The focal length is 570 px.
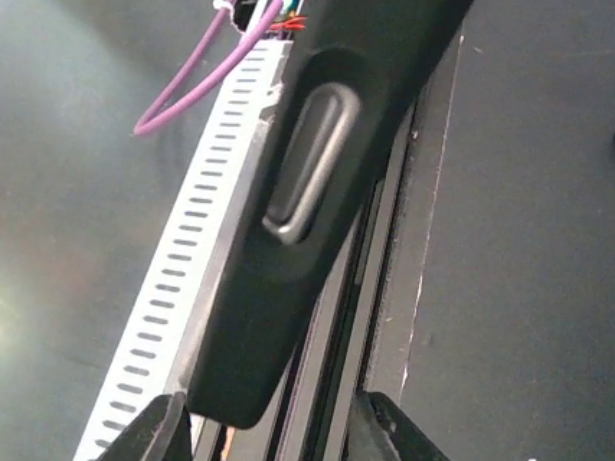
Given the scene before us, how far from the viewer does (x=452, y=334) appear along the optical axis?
1.024ft

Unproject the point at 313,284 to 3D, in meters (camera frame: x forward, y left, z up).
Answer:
(0.069, -0.001, -0.007)

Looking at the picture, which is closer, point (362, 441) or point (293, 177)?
point (293, 177)

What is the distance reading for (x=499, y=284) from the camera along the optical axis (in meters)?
0.322

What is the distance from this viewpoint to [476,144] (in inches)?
14.54

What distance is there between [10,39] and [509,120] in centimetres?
46.5

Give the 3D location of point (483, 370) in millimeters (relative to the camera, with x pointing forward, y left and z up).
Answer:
(300, -90, -72)

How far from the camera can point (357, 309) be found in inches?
12.98

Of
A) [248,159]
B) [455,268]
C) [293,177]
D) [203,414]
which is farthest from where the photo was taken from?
[248,159]

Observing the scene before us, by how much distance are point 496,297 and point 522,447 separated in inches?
3.06

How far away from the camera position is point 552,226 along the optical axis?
1.091 ft

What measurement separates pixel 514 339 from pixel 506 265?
43mm

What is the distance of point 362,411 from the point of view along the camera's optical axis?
0.089m

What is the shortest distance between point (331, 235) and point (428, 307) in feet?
0.879

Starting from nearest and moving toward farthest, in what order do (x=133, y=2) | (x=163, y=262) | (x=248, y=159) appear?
1. (x=163, y=262)
2. (x=248, y=159)
3. (x=133, y=2)

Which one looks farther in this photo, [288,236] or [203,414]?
[203,414]

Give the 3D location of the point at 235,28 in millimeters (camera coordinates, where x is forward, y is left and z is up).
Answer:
(467, 60, 169)

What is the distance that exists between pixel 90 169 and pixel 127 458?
1.280 ft

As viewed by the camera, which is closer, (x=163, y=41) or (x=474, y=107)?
(x=474, y=107)

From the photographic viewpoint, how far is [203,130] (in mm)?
418

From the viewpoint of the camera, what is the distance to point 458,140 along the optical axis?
374 millimetres

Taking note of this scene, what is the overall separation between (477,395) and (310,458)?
0.091 m

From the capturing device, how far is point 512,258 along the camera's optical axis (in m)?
0.327
